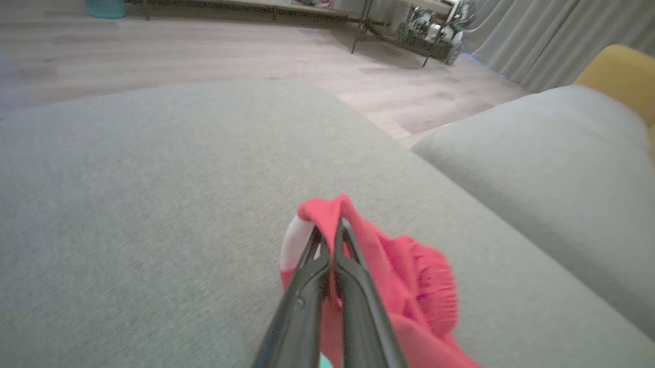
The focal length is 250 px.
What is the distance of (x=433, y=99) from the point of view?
1.72 meters

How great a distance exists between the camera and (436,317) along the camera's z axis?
149 mm

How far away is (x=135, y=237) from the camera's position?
20.3cm

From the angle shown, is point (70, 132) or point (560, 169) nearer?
point (70, 132)

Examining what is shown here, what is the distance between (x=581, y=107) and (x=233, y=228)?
1615 mm

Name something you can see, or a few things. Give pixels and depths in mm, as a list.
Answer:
- garment [415, 276]: 156 mm

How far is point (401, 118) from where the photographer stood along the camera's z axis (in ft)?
4.53

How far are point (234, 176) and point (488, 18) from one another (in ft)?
13.16

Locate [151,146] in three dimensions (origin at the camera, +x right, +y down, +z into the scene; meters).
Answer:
(-0.193, -0.063, 0.272)

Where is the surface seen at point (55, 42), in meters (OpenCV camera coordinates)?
(-1.250, -0.747, 1.070)

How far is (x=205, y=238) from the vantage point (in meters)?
0.21

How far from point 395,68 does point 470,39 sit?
79.25 inches

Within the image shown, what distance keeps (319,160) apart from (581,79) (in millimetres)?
2802

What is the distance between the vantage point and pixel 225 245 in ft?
0.69

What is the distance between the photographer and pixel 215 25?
1.66 meters

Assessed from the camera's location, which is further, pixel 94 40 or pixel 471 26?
pixel 471 26

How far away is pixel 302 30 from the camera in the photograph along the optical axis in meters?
2.06

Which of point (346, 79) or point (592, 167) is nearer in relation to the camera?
point (592, 167)
